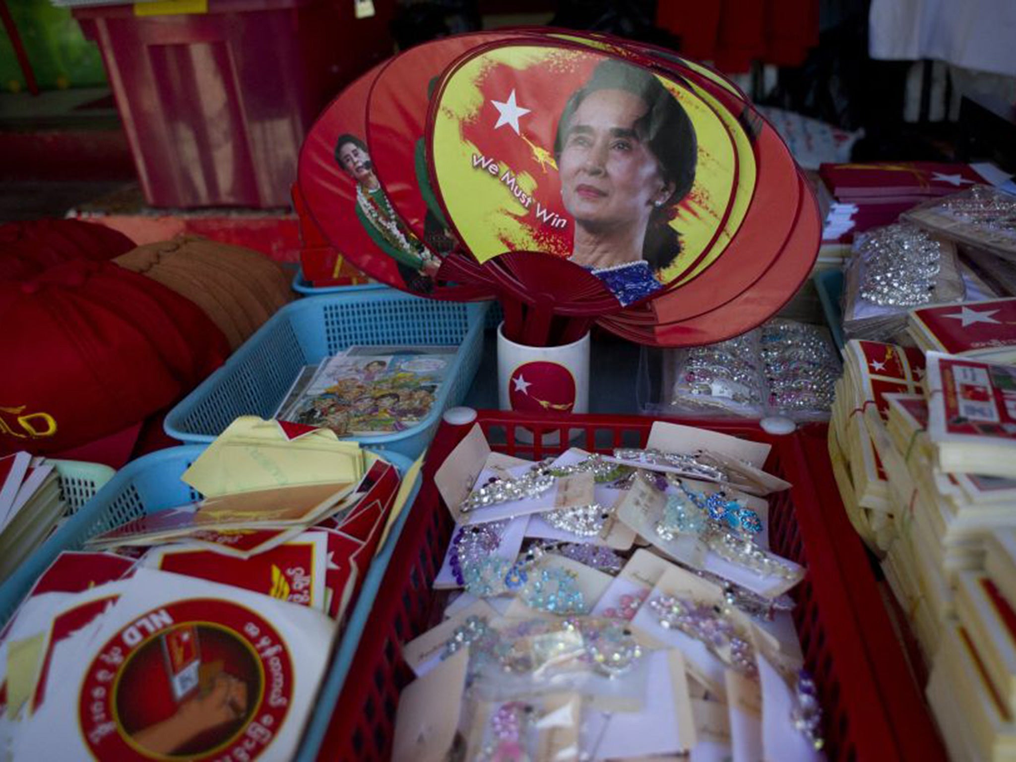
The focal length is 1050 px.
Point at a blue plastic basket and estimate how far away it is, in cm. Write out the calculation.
Pixel: (322, 341)
Edges: (170, 411), (480, 325)
Apparent size = sqrt((480 - 170)^2 + (411 - 325)^2) = 322 px
Actual size ≈ 30.0 cm
Distance from the camera = focal length * actual size / apparent size = 1050 * 30.0 / 322 = 97.8 cm
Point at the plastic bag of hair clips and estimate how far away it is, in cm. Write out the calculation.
Pixel: (555, 660)
Edges: (445, 649), (644, 669)
Apparent size = sqrt((644 - 445)^2 + (669 - 649)^2) = 200 px
Actual size ≈ 11.6 cm
Distance from the camera = focal length * actual size / apparent size = 1050 * 11.6 / 200 = 60.9 cm
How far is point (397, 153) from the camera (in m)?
0.786
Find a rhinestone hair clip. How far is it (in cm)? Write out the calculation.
Pixel: (551, 642)
Edges: (445, 642), (640, 646)
Apparent size = sqrt((640 - 445)^2 + (646 - 642)^2) = 195 px
Actual size ≈ 11.4 cm
Distance from the camera = focal length * actual size / apparent size = 1050 * 11.4 / 195 = 61.4 cm
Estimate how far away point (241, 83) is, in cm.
132.8
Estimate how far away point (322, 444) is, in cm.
70.6
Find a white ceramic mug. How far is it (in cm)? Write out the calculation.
Pixel: (542, 377)
Edges: (498, 372), (588, 381)
Apparent size = sqrt((588 - 498)^2 + (381 - 372)^2) = 90 px
Actual size ≈ 7.1 cm
Distance from the camera = focal length * actual size / apparent size = 1050 * 7.1 / 90 = 82.8 cm
